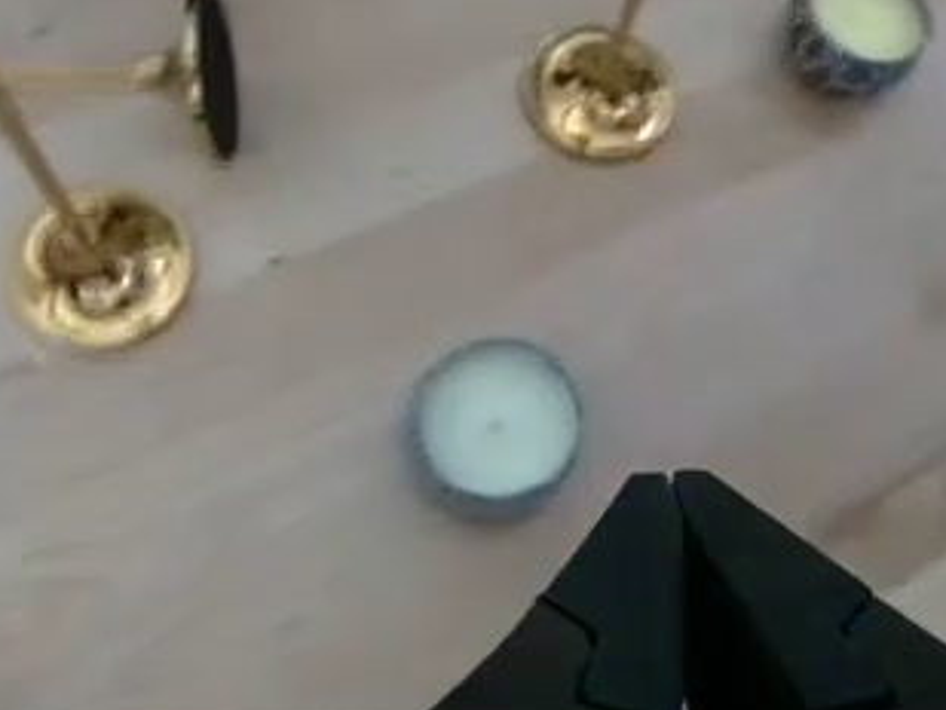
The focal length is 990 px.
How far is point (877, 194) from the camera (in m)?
0.443
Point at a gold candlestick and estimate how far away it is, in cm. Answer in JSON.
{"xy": [598, 84], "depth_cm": 43.3}
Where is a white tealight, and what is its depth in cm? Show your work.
Location: (494, 414)
Edges: (414, 422), (580, 422)
Size in pixels = 580 − 414 = 166 px
Actual size ≈ 5.8 cm
Depth = focal length × actual size / size in pixels = 990 × 5.8 / 166 = 34.6 cm
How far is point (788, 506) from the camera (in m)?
0.389
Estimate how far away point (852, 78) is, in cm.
43.7
